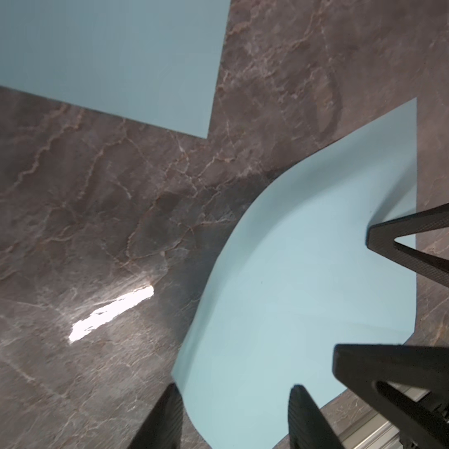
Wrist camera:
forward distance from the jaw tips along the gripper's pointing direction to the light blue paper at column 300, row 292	8 cm
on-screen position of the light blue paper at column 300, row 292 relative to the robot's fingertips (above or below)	Above
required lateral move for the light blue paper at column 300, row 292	Right
